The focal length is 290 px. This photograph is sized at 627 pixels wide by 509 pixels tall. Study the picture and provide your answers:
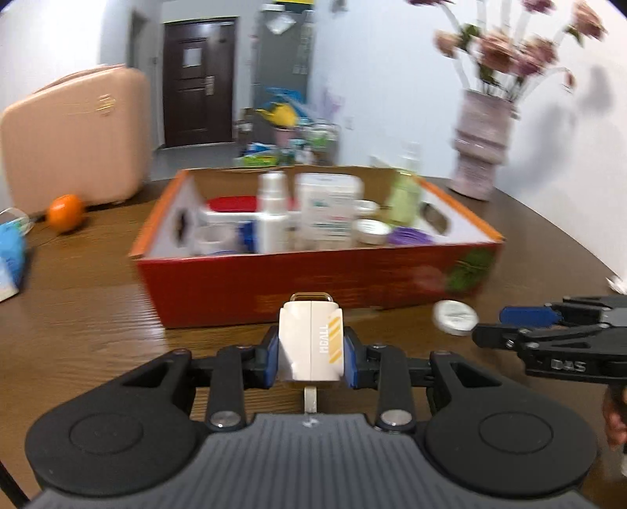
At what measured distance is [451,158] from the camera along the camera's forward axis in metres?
0.921

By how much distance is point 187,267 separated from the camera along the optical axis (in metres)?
0.183

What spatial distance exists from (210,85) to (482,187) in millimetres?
4408

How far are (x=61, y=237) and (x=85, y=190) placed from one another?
0.306 feet

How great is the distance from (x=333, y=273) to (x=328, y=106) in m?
2.226

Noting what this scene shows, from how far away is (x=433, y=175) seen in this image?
103.1cm

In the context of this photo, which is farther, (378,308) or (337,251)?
(378,308)

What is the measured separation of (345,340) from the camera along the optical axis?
124 millimetres

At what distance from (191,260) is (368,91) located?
1.634m

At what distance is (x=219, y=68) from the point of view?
352.3cm

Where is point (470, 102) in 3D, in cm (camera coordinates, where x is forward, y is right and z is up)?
(47.7, 32.8, 33.0)

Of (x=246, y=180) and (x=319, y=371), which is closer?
(x=319, y=371)

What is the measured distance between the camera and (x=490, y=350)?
216mm

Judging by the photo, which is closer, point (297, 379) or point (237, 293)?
point (297, 379)

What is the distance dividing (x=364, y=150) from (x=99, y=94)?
148.6 centimetres

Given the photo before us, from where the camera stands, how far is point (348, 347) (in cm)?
11.7

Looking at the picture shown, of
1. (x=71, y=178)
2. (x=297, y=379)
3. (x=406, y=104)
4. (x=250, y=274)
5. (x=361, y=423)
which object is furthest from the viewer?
(x=406, y=104)

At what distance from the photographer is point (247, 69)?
3617mm

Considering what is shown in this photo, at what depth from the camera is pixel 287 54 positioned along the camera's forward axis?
7.598 feet

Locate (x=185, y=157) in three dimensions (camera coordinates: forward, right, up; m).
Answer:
(3.485, -1.698, 1.385)

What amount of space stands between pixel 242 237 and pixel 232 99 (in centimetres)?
445.0

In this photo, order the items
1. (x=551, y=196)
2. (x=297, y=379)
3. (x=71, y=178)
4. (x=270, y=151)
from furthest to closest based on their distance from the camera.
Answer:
(x=270, y=151), (x=551, y=196), (x=71, y=178), (x=297, y=379)

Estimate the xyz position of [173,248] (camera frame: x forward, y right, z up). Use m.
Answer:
(0.241, -0.124, 0.012)
